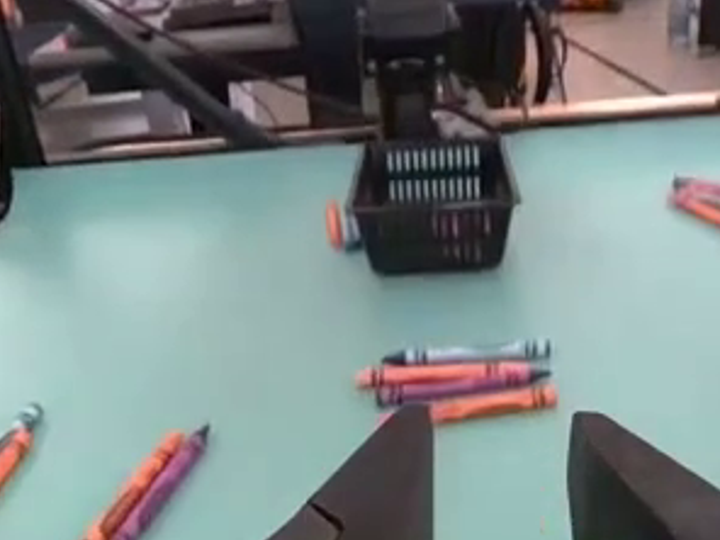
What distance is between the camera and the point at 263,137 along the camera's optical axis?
30.55 inches

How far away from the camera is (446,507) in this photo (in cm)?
32.6

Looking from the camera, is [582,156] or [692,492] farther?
[582,156]

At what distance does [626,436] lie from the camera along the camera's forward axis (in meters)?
0.091

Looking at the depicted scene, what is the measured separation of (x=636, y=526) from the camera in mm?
74

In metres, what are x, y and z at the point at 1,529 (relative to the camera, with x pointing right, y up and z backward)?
(-0.152, -0.111, -0.345)

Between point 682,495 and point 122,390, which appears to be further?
point 122,390

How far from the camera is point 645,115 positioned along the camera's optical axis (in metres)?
0.791

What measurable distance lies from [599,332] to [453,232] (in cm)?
11.7

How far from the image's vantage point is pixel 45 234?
0.645m

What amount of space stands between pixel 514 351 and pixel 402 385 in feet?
0.216

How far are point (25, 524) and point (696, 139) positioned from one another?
63.7 cm

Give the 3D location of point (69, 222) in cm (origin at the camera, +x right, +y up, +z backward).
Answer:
(-23.3, 3.7, -66.7)

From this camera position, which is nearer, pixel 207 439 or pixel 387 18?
pixel 207 439

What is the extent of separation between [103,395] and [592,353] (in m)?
0.264

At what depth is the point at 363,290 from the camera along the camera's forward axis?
512mm

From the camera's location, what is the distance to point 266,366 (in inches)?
17.37

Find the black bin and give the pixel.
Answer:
(434, 203)
